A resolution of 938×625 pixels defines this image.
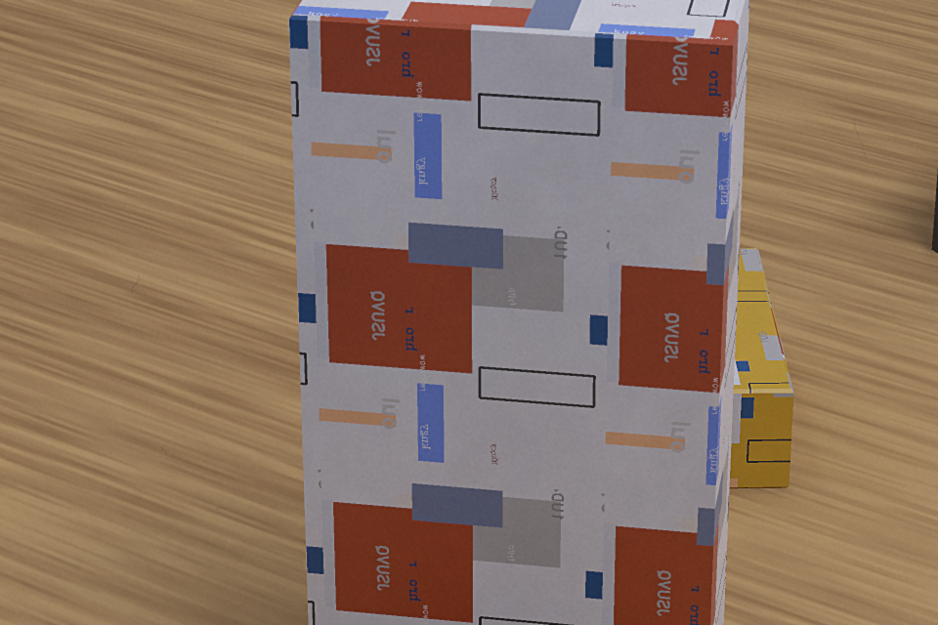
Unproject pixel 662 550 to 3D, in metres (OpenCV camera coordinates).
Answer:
(0.039, 0.048, 0.597)

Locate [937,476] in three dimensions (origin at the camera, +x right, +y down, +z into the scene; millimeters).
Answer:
(119, 42, 744)

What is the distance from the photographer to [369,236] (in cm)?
57.7

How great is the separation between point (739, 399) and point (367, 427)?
157 millimetres

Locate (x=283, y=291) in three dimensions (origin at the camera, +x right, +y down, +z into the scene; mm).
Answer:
(-53, -6, 841)

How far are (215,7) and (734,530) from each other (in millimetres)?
399

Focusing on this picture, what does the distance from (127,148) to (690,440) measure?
15.35 inches

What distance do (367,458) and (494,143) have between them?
7.6cm

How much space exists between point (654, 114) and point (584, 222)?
0.027 m

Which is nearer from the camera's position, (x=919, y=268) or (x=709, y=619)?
(x=709, y=619)

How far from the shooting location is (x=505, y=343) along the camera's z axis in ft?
1.910

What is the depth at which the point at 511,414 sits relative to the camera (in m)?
0.589

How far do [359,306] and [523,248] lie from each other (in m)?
0.036

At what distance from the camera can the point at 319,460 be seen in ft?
1.974

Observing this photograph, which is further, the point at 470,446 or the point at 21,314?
the point at 21,314

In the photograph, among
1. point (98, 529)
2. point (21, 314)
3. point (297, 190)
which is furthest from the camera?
point (21, 314)

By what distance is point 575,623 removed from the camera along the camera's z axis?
60.8 cm

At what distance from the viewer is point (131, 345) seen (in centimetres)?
81.1

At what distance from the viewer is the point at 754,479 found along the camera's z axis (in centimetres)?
73.7

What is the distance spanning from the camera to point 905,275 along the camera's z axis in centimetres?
84.9

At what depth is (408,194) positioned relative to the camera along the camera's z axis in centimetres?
57.1

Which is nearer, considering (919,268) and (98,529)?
(98,529)

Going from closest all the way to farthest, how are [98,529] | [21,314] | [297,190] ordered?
[297,190] < [98,529] < [21,314]
